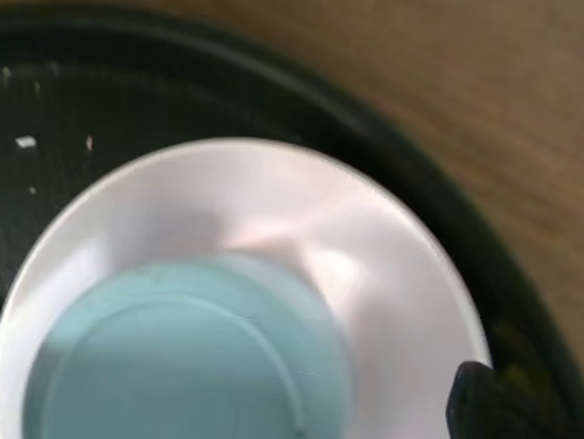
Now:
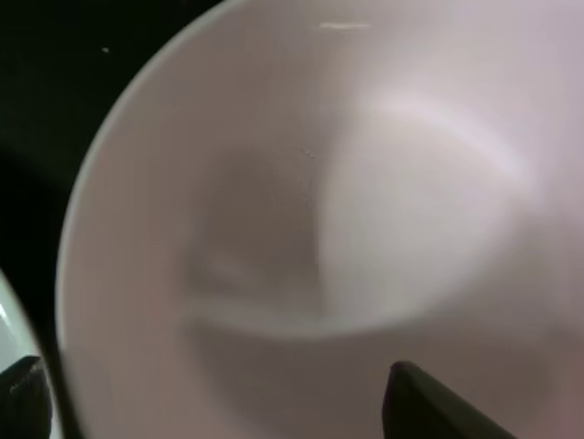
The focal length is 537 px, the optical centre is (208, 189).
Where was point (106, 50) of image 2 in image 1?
[32, 189]
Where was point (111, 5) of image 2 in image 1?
[35, 154]
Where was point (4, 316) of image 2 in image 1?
out of view
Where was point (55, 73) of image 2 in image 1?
out of view
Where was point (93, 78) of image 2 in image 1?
[22, 211]
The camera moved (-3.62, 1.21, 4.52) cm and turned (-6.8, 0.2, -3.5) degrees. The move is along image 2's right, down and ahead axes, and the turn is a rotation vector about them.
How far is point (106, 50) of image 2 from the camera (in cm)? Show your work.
In image 1: (32, 189)
Lens distortion: small
Corrected for the turn = (32, 189) rotated by (6.8, -0.2, 3.5) degrees = (31, 114)
Disparity in x = 31 - 106 = -75 px
Pixels from centre = 31 - 208 = -177 px
Depth = (focal length × move right - pixels from centre × move ahead) / disparity = (537 × (-3.62) - (-177) × 4.52) / (-75) = (-1943.94 - (-800.04)) / (-75) = -1143.9 / (-75) = 15.3 cm
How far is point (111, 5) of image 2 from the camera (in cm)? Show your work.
In image 1: (35, 154)
Lens distortion: small
Corrected for the turn = (35, 154) rotated by (6.8, -0.2, 3.5) degrees = (35, 78)
Disparity in x = 35 - 111 = -76 px
Pixels from centre = 35 - 208 = -173 px
Depth = (focal length × move right - pixels from centre × move ahead) / disparity = (537 × (-3.62) - (-173) × 4.52) / (-76) = (-1943.94 - (-781.96)) / (-76) = -1161.98 / (-76) = 15.3 cm
